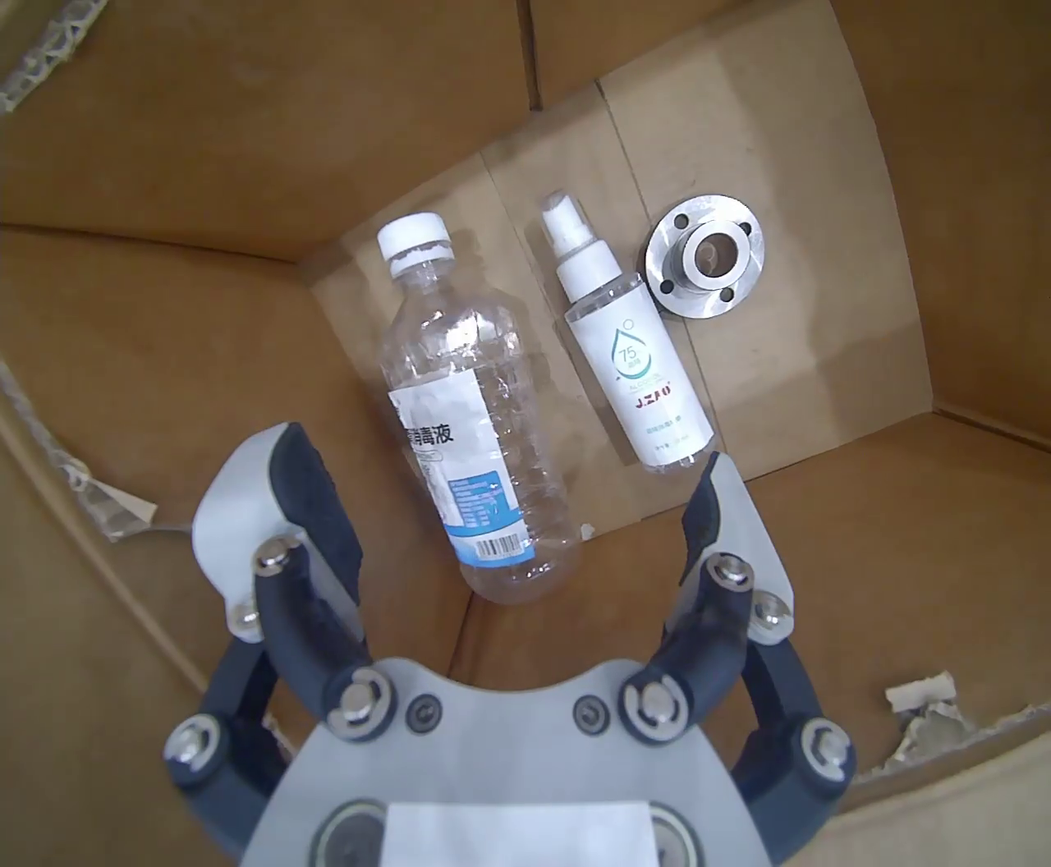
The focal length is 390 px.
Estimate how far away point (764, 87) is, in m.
0.166
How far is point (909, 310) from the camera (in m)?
0.187
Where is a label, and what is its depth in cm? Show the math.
Position in the image: (443, 416)
Opposite edges: (431, 381), (496, 567)
Apparent size = sqrt((496 - 431)**2 + (567 - 381)**2) = 197 px
Real size ~ 8.9 cm
Distance from the camera = focal length * real size / apparent size = 390 * 8.9 / 197 = 17.6 cm
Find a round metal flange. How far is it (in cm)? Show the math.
Position in the image: (706, 251)
Opposite edges: (704, 195), (704, 318)
Apparent size = 318 - 195 = 123 px
Real size ~ 5.7 cm
Distance from the camera = focal length * real size / apparent size = 390 * 5.7 / 123 = 18.1 cm
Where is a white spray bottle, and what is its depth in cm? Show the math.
Position in the image: (614, 320)
Opposite edges: (582, 349), (656, 312)
Apparent size = sqrt((656 - 582)**2 + (349 - 312)**2) = 83 px
Real size ~ 3.7 cm
Distance from the camera = focal length * real size / apparent size = 390 * 3.7 / 83 = 17.4 cm
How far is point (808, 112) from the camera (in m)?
0.167
